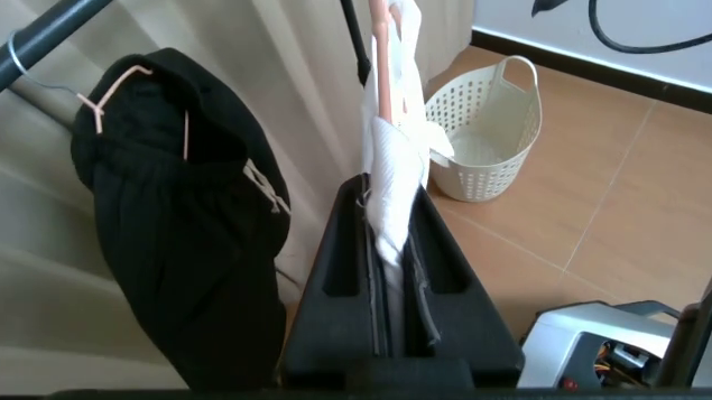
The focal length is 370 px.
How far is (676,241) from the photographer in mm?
1092

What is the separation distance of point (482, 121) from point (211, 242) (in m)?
1.192

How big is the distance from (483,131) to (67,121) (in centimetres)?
126.4

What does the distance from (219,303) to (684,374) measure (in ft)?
1.639

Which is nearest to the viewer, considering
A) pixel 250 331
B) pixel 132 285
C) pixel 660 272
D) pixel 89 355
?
pixel 132 285

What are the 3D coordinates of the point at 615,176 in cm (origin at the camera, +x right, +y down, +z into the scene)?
(87.0, -7.9, 122.2)

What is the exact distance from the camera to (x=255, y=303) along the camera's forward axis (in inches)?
21.96

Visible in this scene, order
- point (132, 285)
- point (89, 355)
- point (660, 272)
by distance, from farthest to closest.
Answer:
point (660, 272) > point (89, 355) > point (132, 285)

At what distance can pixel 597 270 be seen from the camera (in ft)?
3.702

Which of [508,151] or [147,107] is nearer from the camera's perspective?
[147,107]

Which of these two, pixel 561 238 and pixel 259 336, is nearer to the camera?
pixel 259 336

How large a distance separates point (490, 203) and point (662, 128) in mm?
618

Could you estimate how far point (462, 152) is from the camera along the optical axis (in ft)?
4.629

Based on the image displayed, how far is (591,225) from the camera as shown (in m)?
1.183

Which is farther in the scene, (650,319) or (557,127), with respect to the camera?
(557,127)

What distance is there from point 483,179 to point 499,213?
0.207m

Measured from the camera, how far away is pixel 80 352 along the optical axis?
74.9 cm

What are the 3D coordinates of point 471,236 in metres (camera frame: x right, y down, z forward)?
(0.408, 0.131, 1.290)

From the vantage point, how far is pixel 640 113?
1.284 m

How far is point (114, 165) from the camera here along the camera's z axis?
35.2 cm

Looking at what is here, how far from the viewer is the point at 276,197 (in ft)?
2.029

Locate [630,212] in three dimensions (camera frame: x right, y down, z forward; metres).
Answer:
(0.876, 0.040, 1.160)
